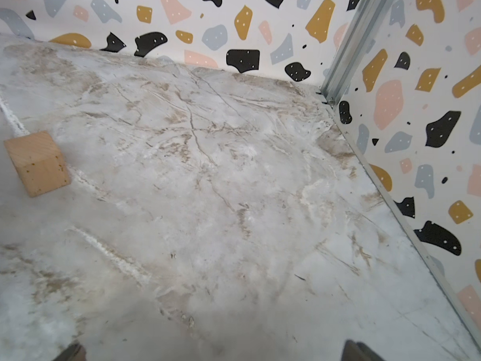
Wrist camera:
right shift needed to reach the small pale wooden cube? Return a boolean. False
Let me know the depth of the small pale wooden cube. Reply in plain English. Maybe 18.7cm.
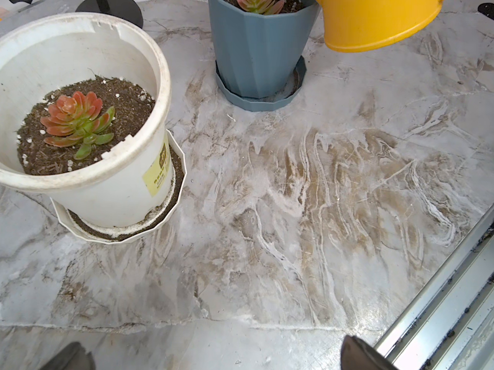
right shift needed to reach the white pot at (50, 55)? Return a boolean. False
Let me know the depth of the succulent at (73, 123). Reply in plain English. Maybe 22.9cm.
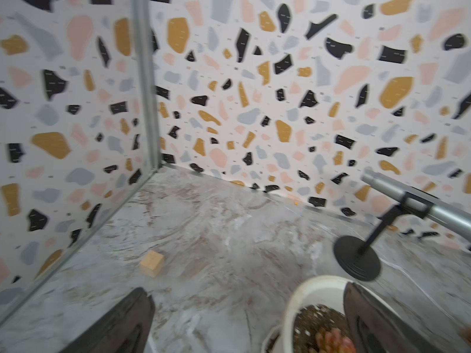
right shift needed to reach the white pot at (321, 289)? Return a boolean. True
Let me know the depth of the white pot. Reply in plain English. Maybe 25.9cm.
